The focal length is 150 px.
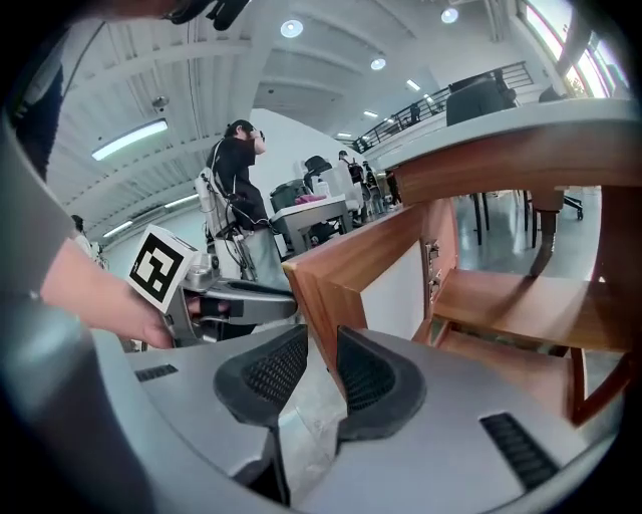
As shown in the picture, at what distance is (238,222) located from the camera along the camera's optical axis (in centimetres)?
83.5

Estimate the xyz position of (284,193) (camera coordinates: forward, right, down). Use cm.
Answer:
(219.5, -57.0, -89.0)

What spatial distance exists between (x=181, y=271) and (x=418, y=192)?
355mm

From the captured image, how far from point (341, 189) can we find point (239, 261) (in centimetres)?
128.2

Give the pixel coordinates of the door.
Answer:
(341, 272)

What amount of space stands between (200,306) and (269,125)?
175.72 inches

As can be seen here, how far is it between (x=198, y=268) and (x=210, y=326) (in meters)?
0.069

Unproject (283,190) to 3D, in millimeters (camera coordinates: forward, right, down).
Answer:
(2182, -584, -934)

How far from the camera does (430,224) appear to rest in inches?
11.55

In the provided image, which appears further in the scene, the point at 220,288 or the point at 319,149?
the point at 319,149

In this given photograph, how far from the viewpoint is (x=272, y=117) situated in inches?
122.74

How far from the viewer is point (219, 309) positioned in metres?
0.136

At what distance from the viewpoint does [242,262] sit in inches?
34.10

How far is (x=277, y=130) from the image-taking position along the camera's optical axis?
124.58 inches

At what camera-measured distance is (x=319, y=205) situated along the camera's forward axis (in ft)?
2.625

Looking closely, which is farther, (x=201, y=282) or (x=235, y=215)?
(x=235, y=215)

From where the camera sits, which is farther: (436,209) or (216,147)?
(216,147)

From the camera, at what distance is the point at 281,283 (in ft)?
3.202
